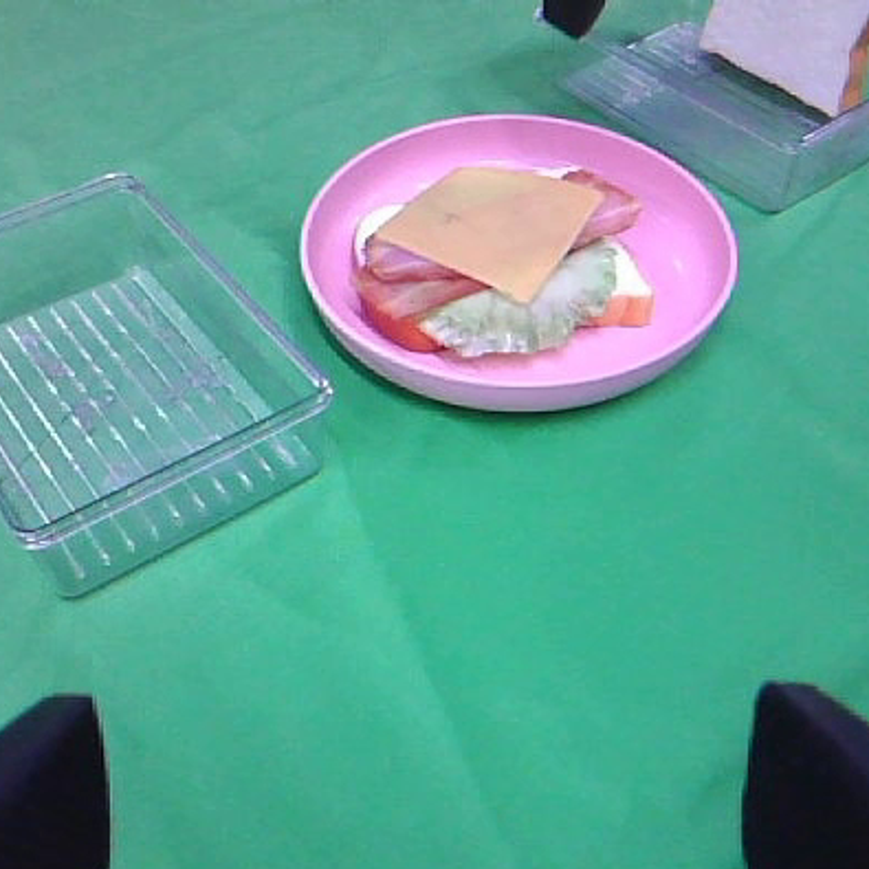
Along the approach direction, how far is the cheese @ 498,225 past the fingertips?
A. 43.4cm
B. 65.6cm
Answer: A
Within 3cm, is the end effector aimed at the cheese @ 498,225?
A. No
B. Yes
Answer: A
